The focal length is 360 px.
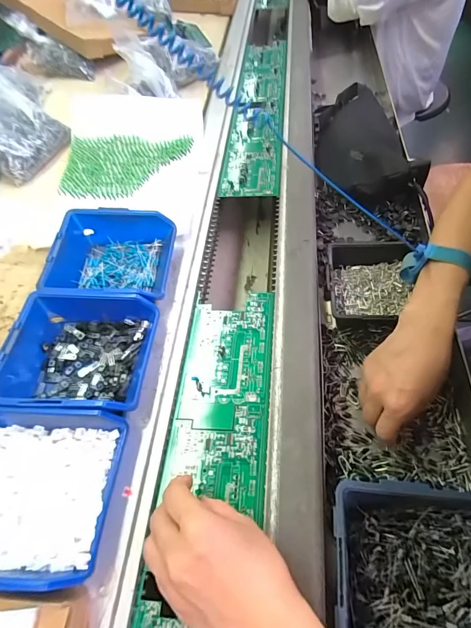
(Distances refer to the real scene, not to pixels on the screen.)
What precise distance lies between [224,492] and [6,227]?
0.456 metres

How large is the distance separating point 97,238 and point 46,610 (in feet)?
1.195

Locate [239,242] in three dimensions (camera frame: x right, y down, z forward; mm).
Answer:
(10, -128, 612)

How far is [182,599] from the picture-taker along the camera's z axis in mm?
256

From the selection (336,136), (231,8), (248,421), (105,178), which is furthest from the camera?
(231,8)

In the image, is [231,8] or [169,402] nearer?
[169,402]

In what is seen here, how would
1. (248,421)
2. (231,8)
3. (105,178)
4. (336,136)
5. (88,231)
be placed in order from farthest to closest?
(231,8)
(336,136)
(105,178)
(88,231)
(248,421)

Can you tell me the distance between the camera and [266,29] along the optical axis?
3.128 ft

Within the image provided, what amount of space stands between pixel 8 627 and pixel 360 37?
1.177 meters

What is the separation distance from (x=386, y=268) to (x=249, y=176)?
25.3 cm

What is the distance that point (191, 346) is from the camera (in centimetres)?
41.8

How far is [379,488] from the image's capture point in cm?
31.1

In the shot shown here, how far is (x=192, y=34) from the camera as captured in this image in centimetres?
80.6

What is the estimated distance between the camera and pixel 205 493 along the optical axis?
346mm

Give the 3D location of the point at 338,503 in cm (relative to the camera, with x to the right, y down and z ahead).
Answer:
(8.7, 15.4, 30.9)

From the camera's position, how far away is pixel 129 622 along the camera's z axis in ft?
1.020

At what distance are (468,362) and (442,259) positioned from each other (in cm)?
12.1

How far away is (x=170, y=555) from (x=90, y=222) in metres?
0.370

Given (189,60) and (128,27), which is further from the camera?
(128,27)

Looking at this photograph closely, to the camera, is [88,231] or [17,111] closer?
[88,231]

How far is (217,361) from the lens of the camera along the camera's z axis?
402mm

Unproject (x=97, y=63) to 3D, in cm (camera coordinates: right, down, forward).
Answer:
(-29.9, -54.7, 74.8)

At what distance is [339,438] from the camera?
382mm
